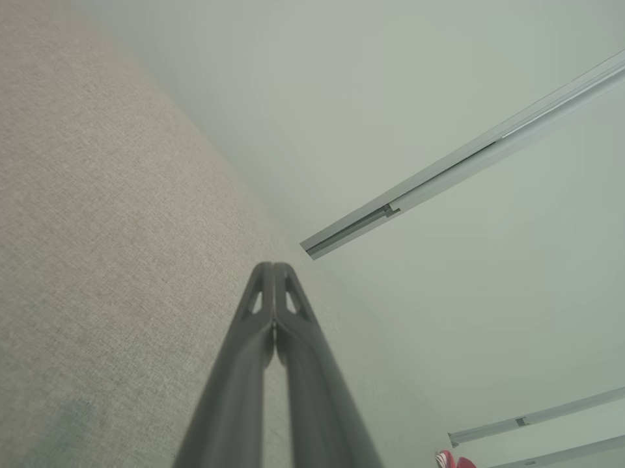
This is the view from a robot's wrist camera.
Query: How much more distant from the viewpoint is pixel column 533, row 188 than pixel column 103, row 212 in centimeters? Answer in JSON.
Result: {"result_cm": 52.0}
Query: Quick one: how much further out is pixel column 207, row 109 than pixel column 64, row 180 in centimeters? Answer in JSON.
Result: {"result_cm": 43.9}
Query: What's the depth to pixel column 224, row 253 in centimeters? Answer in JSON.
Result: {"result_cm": 29.4}
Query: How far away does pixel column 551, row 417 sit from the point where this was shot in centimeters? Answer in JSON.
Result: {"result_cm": 113.4}
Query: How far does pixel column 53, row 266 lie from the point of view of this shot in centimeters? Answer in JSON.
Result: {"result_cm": 15.9}
